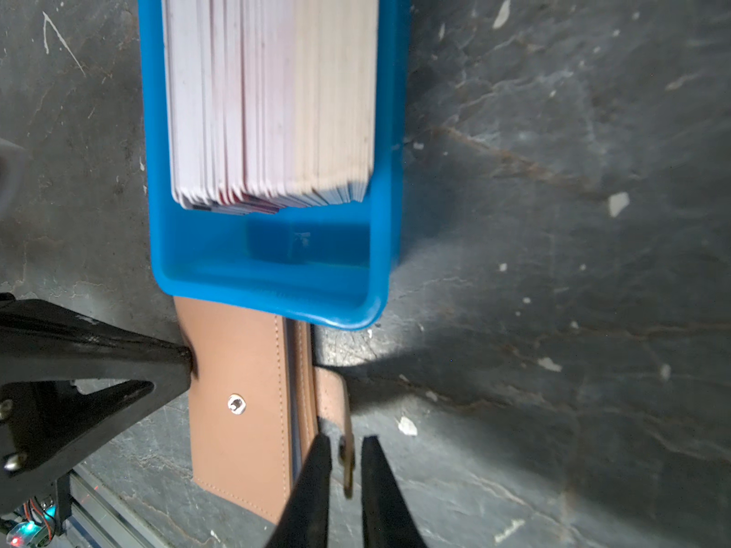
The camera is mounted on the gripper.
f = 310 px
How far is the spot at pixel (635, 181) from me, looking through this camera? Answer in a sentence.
It's roughly 3.5 inches from the lens.
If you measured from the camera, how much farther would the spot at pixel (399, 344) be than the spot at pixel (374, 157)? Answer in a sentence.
That's about 1.9 inches.
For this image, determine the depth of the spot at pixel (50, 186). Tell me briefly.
9.1 inches.
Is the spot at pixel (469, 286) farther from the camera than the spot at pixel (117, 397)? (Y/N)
N
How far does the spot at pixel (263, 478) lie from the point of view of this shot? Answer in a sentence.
It's 5.4 inches away.
